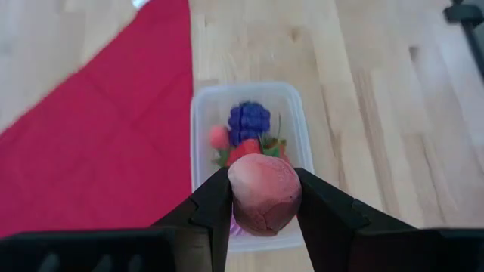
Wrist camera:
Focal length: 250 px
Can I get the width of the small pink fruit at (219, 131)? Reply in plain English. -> To grasp the small pink fruit at (219, 131), the gripper must open about 0.9 inches.
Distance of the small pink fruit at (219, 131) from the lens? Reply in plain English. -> From where the picture was taken, the small pink fruit at (219, 131) is about 11.3 inches away.
